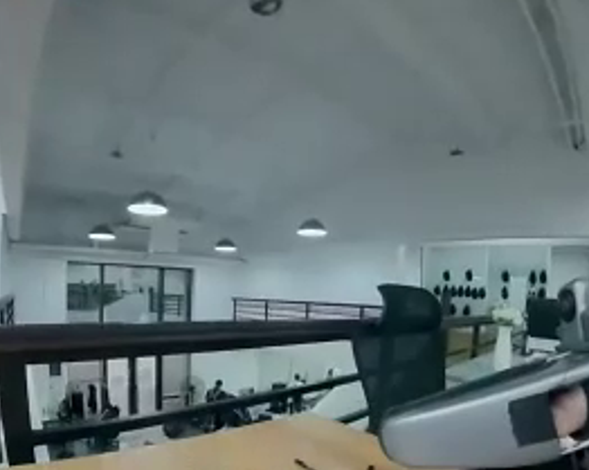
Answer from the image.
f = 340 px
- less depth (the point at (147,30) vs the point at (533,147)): the point at (147,30)
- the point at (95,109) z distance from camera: 13.3 feet
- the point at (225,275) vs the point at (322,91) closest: the point at (322,91)
